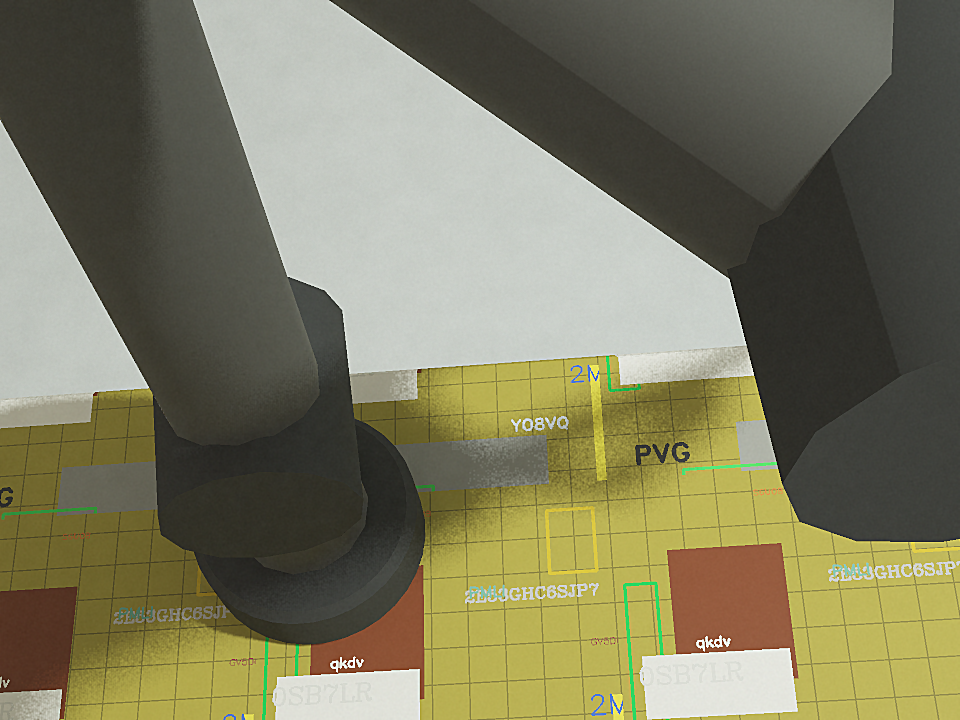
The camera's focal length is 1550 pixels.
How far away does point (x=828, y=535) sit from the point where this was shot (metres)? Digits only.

0.672

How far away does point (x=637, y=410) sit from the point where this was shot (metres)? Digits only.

0.709

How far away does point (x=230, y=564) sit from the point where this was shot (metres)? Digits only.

0.655

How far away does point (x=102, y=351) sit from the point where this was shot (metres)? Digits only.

1.809

